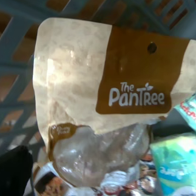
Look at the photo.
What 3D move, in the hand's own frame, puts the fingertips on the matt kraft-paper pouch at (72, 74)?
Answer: left by 3.3 centimetres, up by 2.0 centimetres, forward by 5.4 centimetres
